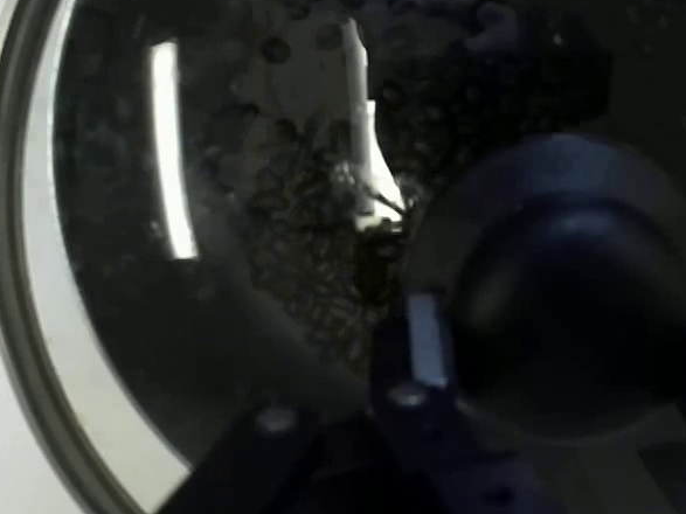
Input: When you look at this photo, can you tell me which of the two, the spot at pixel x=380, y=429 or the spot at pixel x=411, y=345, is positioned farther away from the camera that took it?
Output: The spot at pixel x=411, y=345.
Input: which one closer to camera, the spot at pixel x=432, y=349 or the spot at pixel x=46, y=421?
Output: The spot at pixel x=432, y=349.
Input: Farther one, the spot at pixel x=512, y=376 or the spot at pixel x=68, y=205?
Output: The spot at pixel x=68, y=205.
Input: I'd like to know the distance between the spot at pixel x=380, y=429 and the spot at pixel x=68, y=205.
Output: 14.1 cm.
